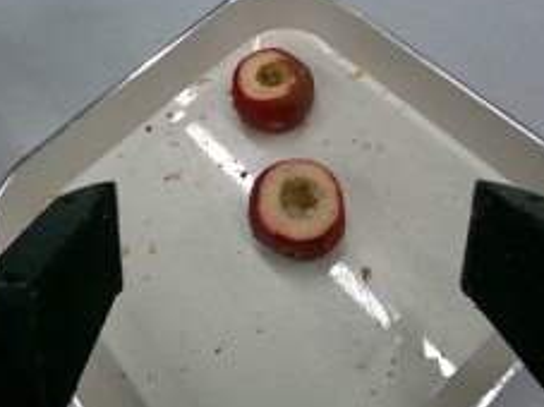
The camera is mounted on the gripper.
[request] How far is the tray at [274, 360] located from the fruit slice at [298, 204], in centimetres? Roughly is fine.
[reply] Roughly 5 centimetres.
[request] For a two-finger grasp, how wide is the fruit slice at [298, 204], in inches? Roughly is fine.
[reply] Roughly 1 inch.
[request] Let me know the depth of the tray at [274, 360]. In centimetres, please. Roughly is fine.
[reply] Roughly 15 centimetres.
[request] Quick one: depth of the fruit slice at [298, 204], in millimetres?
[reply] Roughly 157 millimetres.
